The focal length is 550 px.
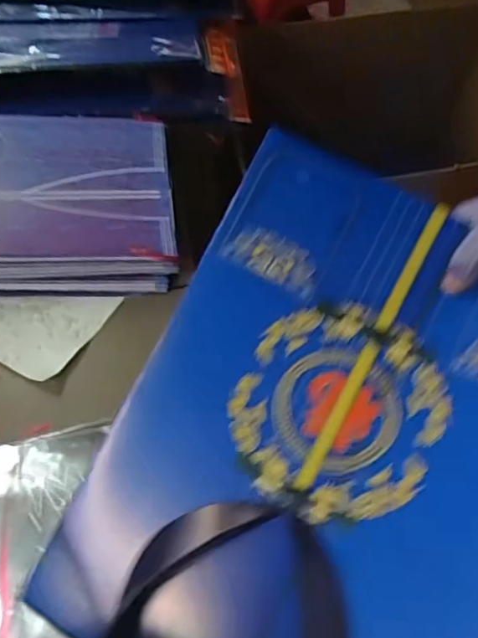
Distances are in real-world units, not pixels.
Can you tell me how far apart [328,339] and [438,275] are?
92 millimetres

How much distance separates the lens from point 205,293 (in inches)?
16.11

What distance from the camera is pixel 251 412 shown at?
0.40 metres

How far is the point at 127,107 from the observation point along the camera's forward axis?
0.73m

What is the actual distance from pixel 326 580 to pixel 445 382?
153 mm

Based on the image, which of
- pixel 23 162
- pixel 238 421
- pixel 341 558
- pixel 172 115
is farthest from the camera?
pixel 172 115

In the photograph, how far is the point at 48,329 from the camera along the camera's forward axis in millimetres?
609

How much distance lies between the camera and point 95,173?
67.7 centimetres

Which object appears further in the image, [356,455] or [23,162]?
[23,162]

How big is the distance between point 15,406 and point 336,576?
0.36m

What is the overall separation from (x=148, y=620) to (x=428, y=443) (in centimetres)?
21.7

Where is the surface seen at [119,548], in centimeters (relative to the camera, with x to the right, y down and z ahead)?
(-8.3, 16.3, 41.1)

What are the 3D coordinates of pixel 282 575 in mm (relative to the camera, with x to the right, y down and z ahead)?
(30, 170, 375)

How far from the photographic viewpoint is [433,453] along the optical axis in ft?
1.18

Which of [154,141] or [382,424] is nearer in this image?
[382,424]

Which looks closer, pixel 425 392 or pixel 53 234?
pixel 425 392

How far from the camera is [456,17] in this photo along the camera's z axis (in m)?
1.10

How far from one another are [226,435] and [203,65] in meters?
0.51

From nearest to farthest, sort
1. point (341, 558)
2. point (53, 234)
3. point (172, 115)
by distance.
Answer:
point (341, 558), point (53, 234), point (172, 115)

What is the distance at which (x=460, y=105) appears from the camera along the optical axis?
4.220 feet

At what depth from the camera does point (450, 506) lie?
0.35 meters

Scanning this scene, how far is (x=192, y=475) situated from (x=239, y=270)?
0.15 metres

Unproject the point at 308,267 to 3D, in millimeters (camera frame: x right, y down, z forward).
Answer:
(53, -39, 406)
